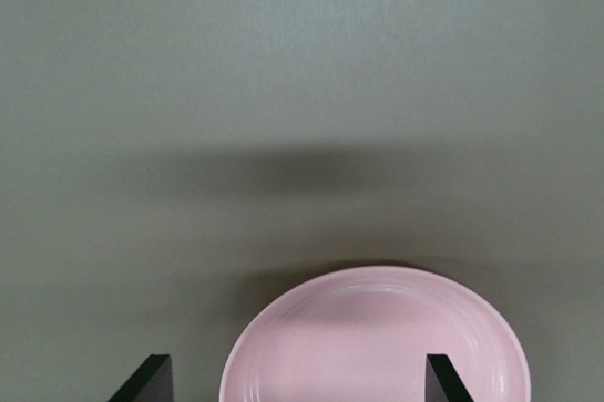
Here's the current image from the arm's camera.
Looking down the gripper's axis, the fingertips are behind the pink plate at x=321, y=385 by 0.12 m.
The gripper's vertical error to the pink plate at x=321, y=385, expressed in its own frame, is 0.07 m down.
